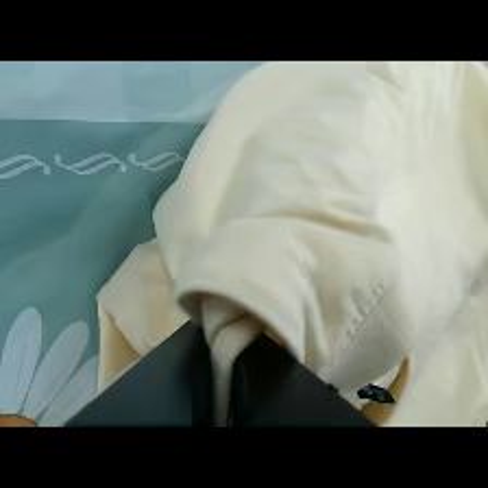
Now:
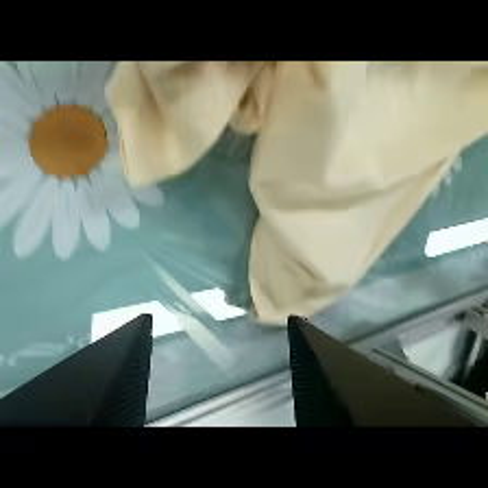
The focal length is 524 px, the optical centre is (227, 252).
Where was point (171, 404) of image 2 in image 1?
out of view
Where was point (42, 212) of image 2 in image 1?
out of view
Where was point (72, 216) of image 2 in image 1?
out of view
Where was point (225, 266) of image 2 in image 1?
out of view
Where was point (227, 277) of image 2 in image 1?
out of view
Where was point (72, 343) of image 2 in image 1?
out of view
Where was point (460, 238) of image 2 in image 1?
out of view
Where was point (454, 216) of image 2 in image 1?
out of view
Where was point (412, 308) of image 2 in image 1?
out of view
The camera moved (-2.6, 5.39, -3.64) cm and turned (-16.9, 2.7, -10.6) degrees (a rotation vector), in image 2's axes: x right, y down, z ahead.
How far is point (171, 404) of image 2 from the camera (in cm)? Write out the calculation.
In image 1: out of view, so can't triangulate
Depth by eye: about 33.0 cm
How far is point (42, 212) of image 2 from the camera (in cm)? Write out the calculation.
In image 1: out of view, so can't triangulate
Depth by eye: about 24.4 cm
